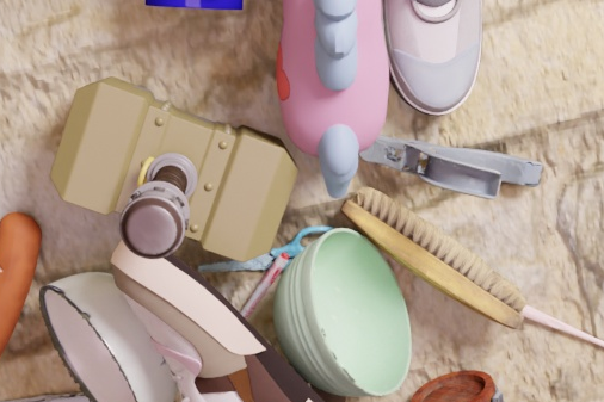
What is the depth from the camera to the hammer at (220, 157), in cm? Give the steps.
Edge pixels: (62, 127), (287, 207)
Real size across the view: about 17.7 cm
Size in the image = sqrt((287 - 62)^2 + (207 - 127)^2) = 239 px
Focal length: about 1100 px
Distance = focal length * real size / size in the image = 1100 * 17.7 / 239 = 81.5 cm
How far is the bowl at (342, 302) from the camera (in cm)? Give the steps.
Edge pixels: (341, 227), (341, 396)
Real size across the view: about 14.8 cm
Size in the image = 396 - 227 = 169 px
Distance = focal length * real size / size in the image = 1100 * 14.8 / 169 = 96.3 cm
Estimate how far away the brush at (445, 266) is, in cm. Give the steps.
Edge pixels: (348, 197), (523, 319)
Real size across the view: about 19.2 cm
Size in the image = sqrt((523 - 348)^2 + (319 - 197)^2) = 213 px
Distance = focal length * real size / size in the image = 1100 * 19.2 / 213 = 99.2 cm
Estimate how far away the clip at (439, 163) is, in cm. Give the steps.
Edge pixels: (362, 151), (538, 185)
Real size across the view: about 15.6 cm
Size in the image = sqrt((538 - 362)^2 + (185 - 151)^2) = 179 px
Distance = focal length * real size / size in the image = 1100 * 15.6 / 179 = 95.9 cm
